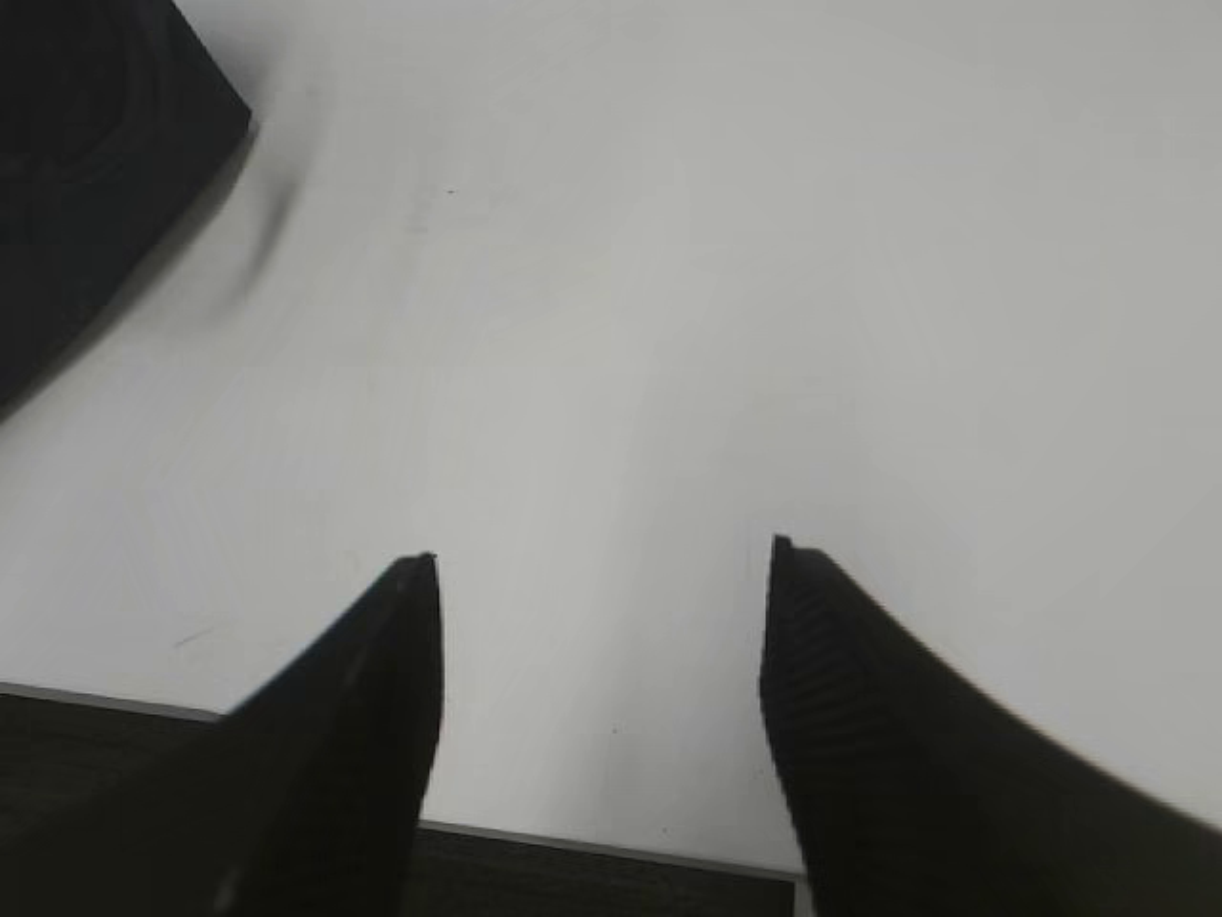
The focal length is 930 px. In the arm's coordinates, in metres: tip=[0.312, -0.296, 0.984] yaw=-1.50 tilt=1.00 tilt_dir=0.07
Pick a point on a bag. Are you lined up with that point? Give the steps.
Bag: at (96, 172)
Where the gripper would land if lowered vertically: (587, 873)
Offset right in the image: about -0.200 m
Offset up in the image: about 0.252 m
Image right, in the arm's axes = (cos(yaw), sin(yaw)) = (cos(-1.50), sin(-1.50)) = (0.071, -0.997)
Image up, in the arm's axes = (-sin(yaw), cos(yaw)) = (0.997, 0.071)
Move = offset right * image right + offset up * image up = -0.200 * (0.071, -0.997) + 0.252 * (0.997, 0.071) = (0.237, 0.217) m
New position = tip + move = (0.312, -0.296) + (0.237, 0.217) = (0.549, -0.079) m
Length of the move = sqrt(0.237^2 + 0.217^2) = 0.321 m
Lined up (within 0.02 m)? 0.321 >= 0.02, so no
